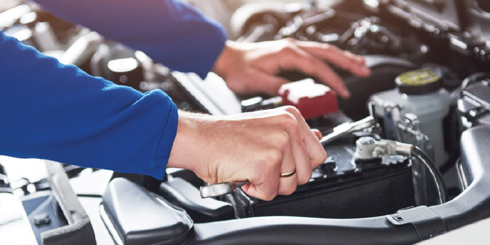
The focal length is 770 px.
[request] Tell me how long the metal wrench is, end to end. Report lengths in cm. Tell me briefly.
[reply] The length of the metal wrench is about 17.8 centimeters.
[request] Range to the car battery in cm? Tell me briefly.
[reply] The car battery sits 70.1 centimeters from the camera.
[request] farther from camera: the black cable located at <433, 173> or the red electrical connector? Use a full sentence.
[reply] Depth comparison of the black cable located at <433, 173> and the red electrical connector: the farther is the red electrical connector.
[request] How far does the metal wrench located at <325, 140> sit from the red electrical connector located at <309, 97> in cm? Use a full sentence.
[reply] distance from the red electrical connector located at <309, 97> to the metal wrench located at <325, 140> is roughly 9.1 centimeters
